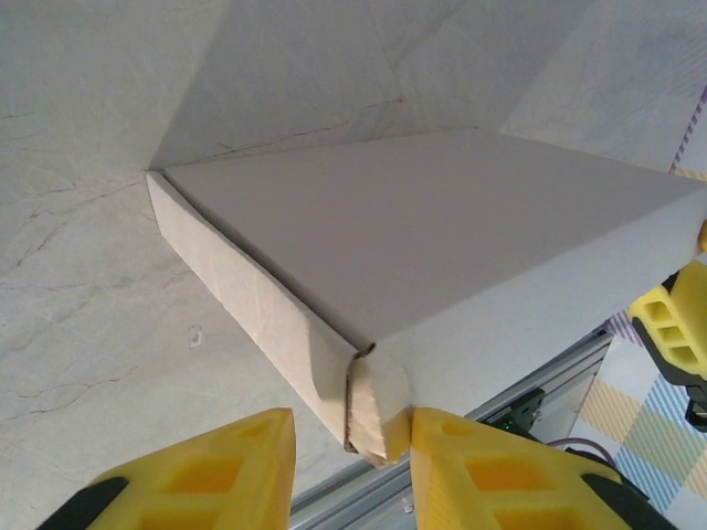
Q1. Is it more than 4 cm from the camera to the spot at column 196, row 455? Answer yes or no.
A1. yes

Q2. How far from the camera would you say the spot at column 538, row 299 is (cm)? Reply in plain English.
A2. It's roughly 11.5 cm from the lens.

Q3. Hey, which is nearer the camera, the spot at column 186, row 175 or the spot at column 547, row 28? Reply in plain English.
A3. Should be the spot at column 186, row 175.

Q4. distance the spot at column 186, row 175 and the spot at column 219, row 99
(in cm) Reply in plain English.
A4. I'd say 3.4 cm.

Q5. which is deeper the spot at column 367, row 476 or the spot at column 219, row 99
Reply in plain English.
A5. The spot at column 367, row 476 sits farther back.

